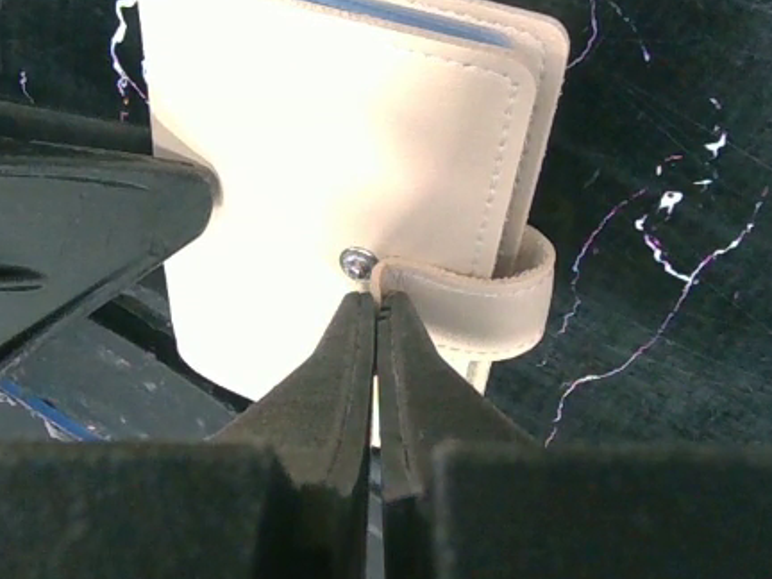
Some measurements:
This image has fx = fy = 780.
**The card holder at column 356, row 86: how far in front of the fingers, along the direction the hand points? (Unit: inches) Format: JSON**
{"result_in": 0.7}

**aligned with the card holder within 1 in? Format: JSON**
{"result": false}

